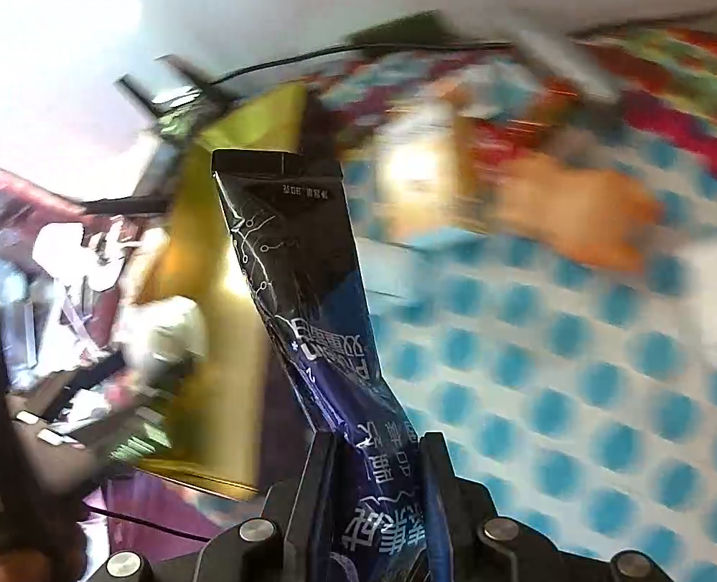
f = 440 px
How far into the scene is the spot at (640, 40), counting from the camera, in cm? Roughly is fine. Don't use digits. Twenty-five centimetres
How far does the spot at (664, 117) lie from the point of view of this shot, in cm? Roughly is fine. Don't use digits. Twenty-two centimetres
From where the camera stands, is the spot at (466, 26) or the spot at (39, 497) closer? The spot at (39, 497)
